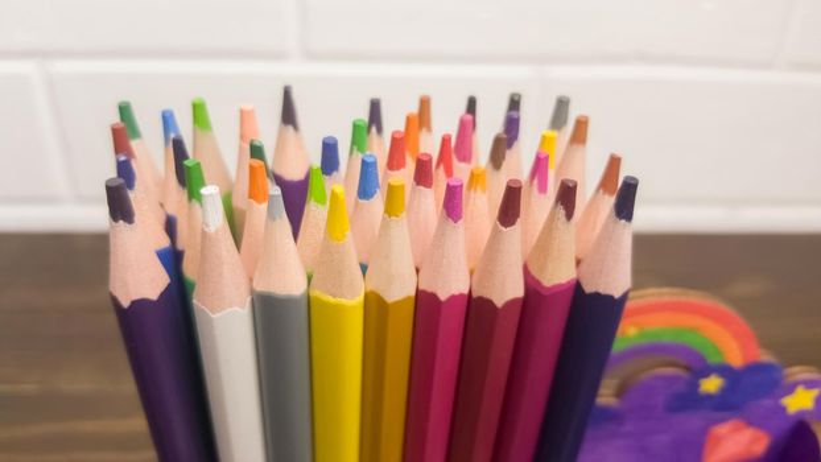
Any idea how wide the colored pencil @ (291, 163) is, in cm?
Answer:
about 0.6 cm
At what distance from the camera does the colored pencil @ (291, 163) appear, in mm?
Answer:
about 192 mm
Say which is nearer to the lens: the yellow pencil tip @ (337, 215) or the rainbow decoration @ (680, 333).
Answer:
the yellow pencil tip
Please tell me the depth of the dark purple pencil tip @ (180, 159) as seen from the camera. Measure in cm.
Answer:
about 18.1 cm
